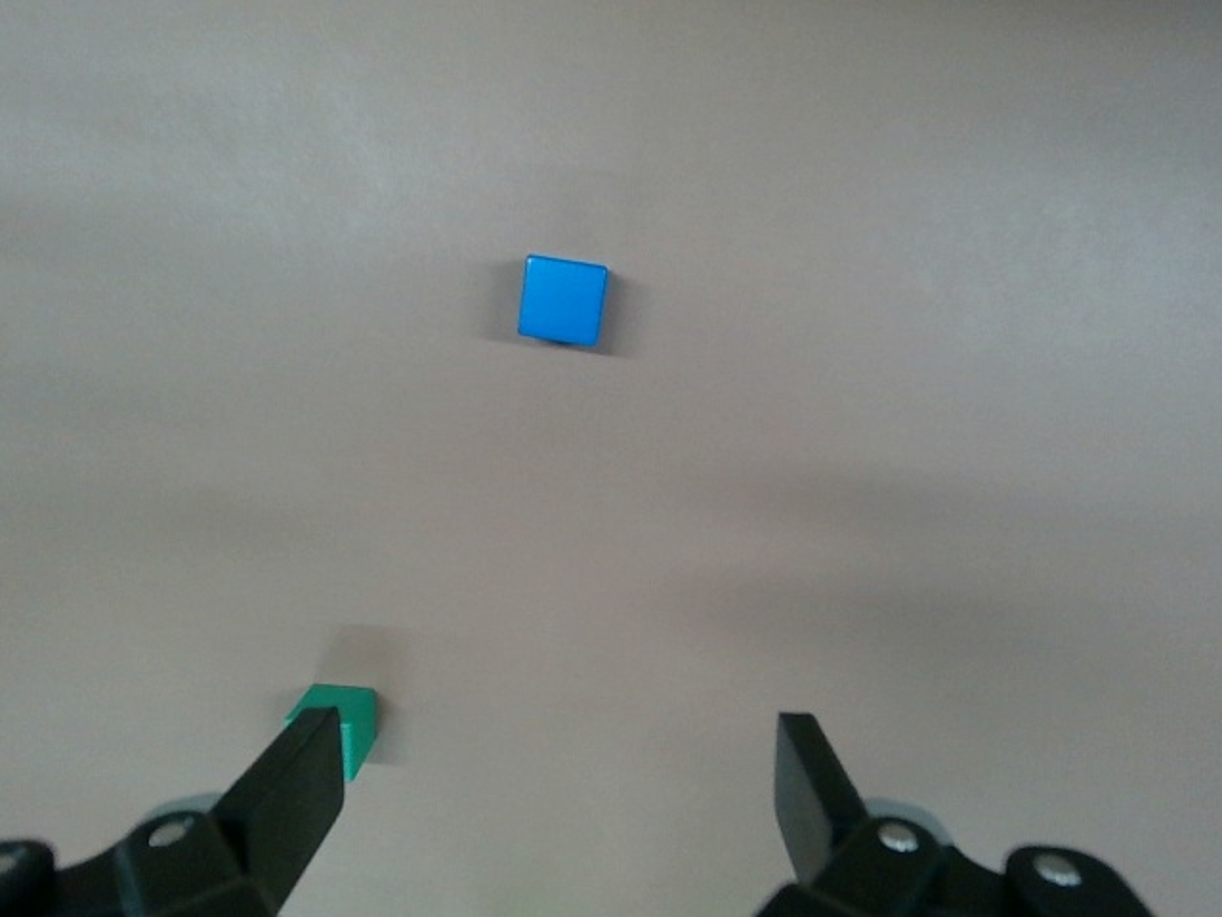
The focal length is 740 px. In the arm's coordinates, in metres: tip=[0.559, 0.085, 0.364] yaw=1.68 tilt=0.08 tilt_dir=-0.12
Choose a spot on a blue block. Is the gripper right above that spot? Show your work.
Blue block: at (562, 291)
Where the gripper would land: (604, 445)
Error right in the picture: about -0.024 m
Error up in the picture: about 0.105 m
Picture right, in the arm's axes = (cos(yaw), sin(yaw)) = (cos(1.68), sin(1.68)) = (-0.109, 0.994)
Picture up, in the arm's axes = (-sin(yaw), cos(yaw)) = (-0.994, -0.109)
Move = error right * picture right + error up * picture up = -0.024 * (-0.109, 0.994) + 0.105 * (-0.994, -0.109) = (-0.102, -0.035) m
Goal = tip + move = (0.559, 0.085) + (-0.102, -0.035) = (0.457, 0.050) m
Distance to move = sqrt((-0.102)^2 + (-0.035)^2) = 0.108 m
Lined up (within 0.02 m)? 0.108 >= 0.02, so no
